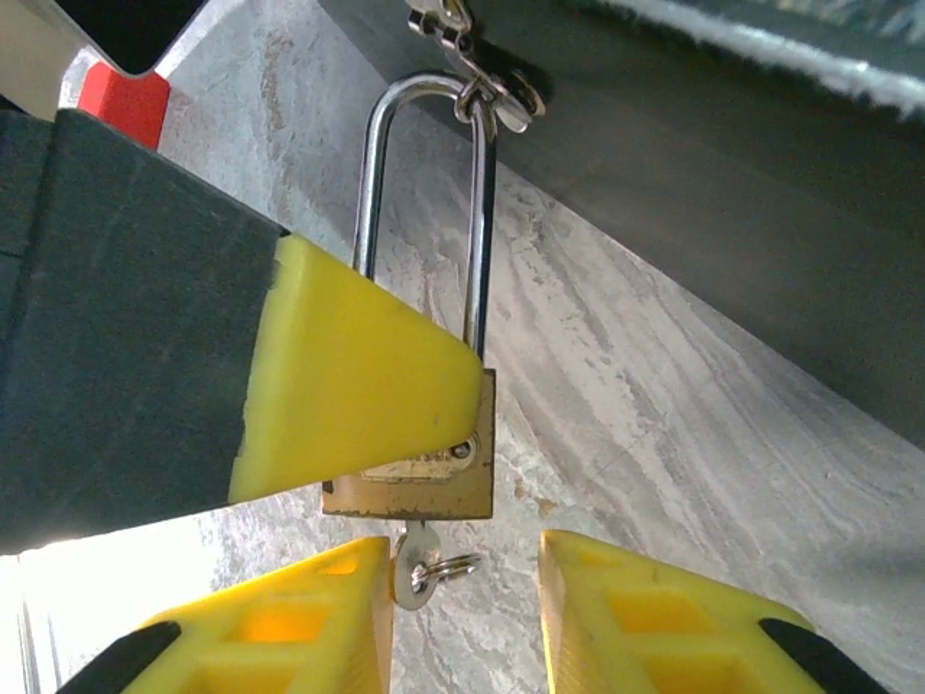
Need the vertical delta between the gripper's pointing axis and the red block @ 123,101 in tool coordinates. [cm]
Answer: up by 6.4
Sideways adjustment for the brass padlock @ 414,470 in cm?
Answer: left by 0.9
how far left-right is the small silvery key @ 419,557 relative to the hand
[cm]
Answer: left by 0.9
The gripper must shift which way to line up with the red block @ 123,101, left or right?
Answer: left
What forward distance along the tool axis separates the fingertips from the brass padlock @ 414,470 in cm? Leave out the unit.
Answer: 0.8
gripper cam: up or down to line up with the brass padlock @ 414,470?
Answer: up
Along the approach axis, how far is the red block @ 123,101 ahead of the jaws in cm? Leave out the unit.
Answer: 24.1
